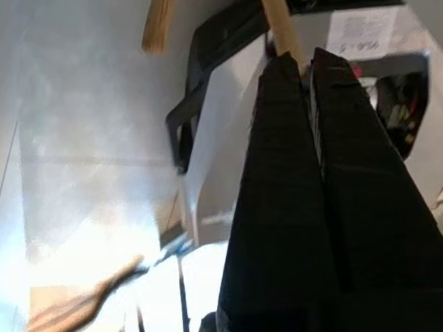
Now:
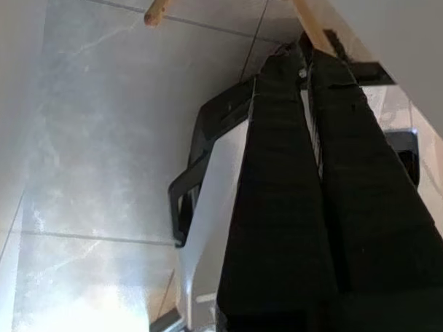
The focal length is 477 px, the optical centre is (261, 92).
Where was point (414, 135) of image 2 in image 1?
[426, 58]
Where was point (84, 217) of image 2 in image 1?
[83, 142]
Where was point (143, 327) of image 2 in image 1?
[154, 238]
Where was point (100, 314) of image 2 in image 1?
[110, 228]
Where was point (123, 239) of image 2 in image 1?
[125, 162]
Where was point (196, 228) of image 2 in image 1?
[197, 156]
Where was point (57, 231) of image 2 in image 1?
[59, 156]
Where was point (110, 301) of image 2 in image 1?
[119, 216]
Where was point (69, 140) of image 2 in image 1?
[59, 68]
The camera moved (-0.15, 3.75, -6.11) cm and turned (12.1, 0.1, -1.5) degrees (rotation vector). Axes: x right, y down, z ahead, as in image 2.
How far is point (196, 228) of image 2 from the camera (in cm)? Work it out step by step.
In image 1: (197, 156)
Lens distortion: small
With the camera's turn undone = (197, 156) rotated by (-12.1, -0.1, 1.5) degrees = (190, 261)
Parallax in y = 261 - 228 = 33 px
Pixels from centre = 261 - 92 = 169 px
Depth = (focal length · move down - pixels from centre · move ahead) / parallax = (477 · 3.75 - 169 · (-6.11)) / 33 = (1788.75 - (-1032.59)) / 33 = 2821.34 / 33 = 85.5 cm
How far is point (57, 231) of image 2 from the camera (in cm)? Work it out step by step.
In image 1: (59, 156)
Lens distortion: small
With the camera's turn undone = (59, 156) rotated by (-12.1, -0.1, 1.5) degrees = (44, 257)
Parallax in y = 257 - 231 = 26 px
Pixels from centre = 257 - 92 = 165 px
Depth = (focal length · move down - pixels from centre · move ahead) / parallax = (477 · 3.75 - 165 · (-6.11)) / 26 = (1788.75 - (-1008.15)) / 26 = 2796.9 / 26 = 107.6 cm
